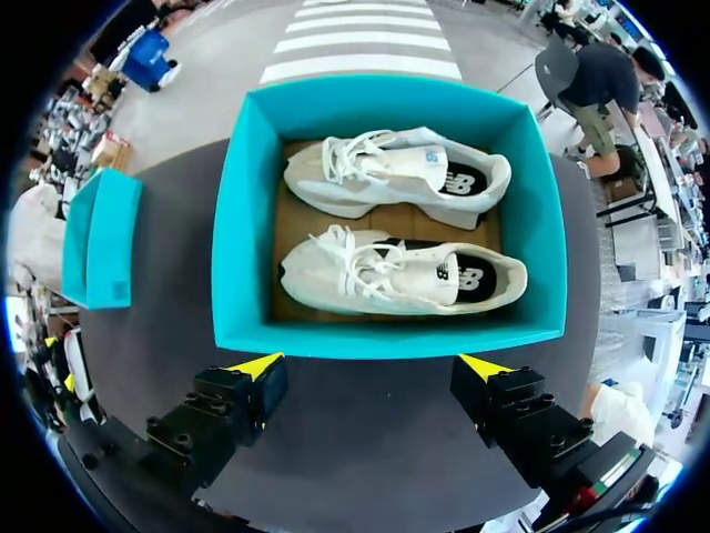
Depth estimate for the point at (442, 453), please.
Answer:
12.6in
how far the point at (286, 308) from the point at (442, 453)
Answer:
14.8in
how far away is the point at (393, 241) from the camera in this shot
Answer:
10.5in
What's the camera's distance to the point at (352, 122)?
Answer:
11.3in
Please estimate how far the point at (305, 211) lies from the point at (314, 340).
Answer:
7.6in
